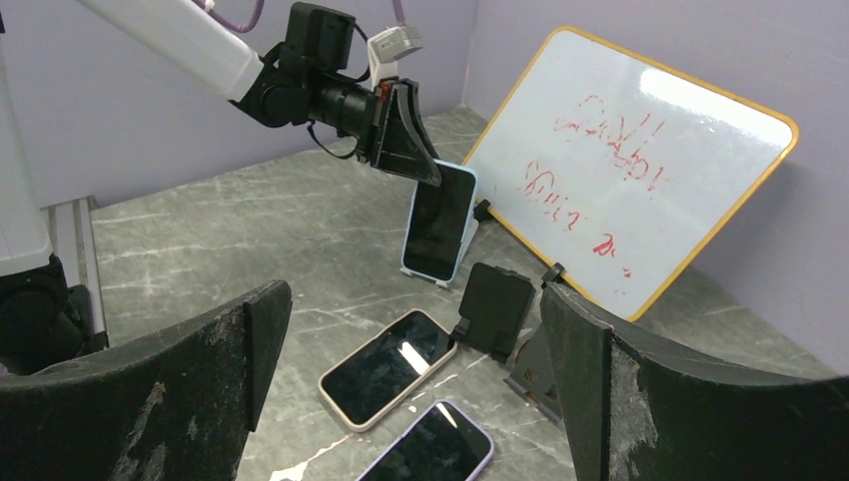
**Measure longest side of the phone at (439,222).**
152 millimetres, roughly.

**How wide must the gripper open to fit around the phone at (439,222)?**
Something like 84 millimetres.

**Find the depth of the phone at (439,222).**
Looks like 548 millimetres.

